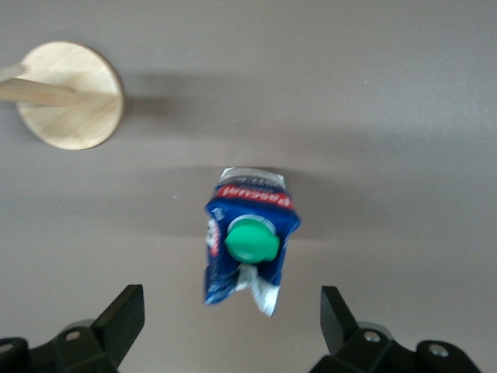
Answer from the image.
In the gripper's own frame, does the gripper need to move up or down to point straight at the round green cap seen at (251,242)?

up

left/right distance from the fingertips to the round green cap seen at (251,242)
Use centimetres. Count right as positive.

1

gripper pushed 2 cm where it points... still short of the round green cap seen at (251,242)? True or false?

true

